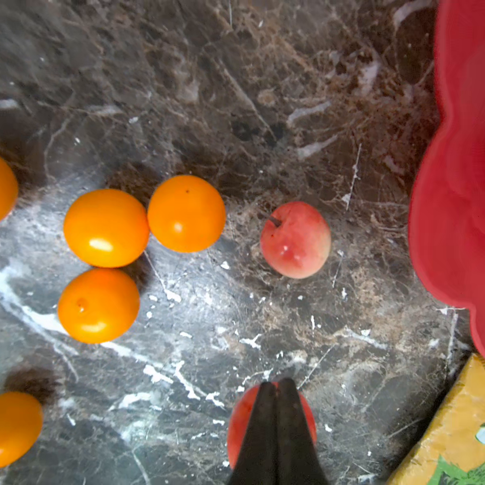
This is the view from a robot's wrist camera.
Is the pink fruit at (295, 241) more than 0.6 inches wide?
=> Yep.
Across the image, toward the pink fruit at (295, 241), which way does the orange fruit at (187, 214) need to go? Left or right?
=> Right.
